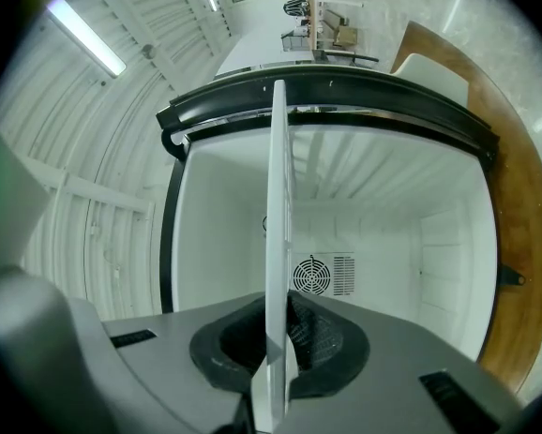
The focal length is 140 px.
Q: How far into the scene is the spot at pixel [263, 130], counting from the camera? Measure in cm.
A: Roughly 13.5 centimeters.
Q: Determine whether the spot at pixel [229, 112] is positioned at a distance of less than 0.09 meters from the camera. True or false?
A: False.
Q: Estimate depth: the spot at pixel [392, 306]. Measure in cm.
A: Roughly 23.1 centimeters.
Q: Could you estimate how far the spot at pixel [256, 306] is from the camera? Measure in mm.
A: Roughly 79 millimeters.
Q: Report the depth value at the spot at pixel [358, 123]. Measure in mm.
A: Roughly 113 millimeters.
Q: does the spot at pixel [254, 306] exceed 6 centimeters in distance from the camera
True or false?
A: True.
